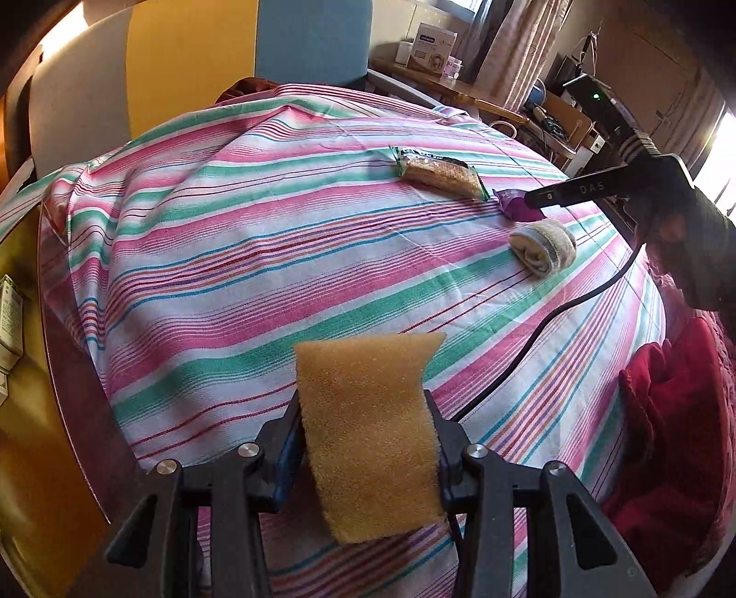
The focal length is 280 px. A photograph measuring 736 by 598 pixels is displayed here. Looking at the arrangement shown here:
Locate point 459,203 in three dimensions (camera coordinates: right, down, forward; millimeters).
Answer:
(101, -122, 261)

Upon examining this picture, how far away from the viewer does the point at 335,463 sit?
7.5 cm

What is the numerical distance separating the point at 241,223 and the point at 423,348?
6.05 inches

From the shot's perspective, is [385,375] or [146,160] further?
[146,160]

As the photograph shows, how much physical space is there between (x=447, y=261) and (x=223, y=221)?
6.65 inches

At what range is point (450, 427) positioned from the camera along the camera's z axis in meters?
0.087

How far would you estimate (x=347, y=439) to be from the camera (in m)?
0.079

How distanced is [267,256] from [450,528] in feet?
0.604

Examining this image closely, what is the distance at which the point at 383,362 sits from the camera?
3.68 inches

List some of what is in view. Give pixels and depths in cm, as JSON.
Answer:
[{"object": "sponge", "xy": [368, 428], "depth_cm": 8.1}]

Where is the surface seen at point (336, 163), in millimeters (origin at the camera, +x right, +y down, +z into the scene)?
(-25, -156, 250)

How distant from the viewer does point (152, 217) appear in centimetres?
16.1

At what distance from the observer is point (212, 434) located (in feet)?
0.333

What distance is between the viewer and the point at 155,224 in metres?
0.157

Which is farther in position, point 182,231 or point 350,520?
point 182,231

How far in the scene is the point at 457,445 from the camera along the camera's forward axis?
7.9 centimetres

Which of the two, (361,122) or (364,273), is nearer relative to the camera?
(364,273)

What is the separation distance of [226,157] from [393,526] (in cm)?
28.2
